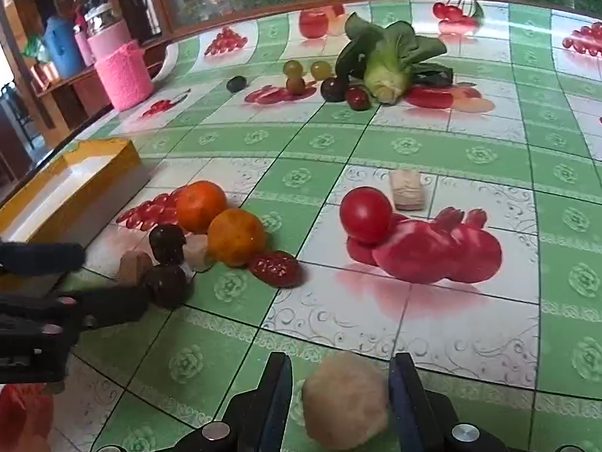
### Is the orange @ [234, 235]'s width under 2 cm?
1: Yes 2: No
2

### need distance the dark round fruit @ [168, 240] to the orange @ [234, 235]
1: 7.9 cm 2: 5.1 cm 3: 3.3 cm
2

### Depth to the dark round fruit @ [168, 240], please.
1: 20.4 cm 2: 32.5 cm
1

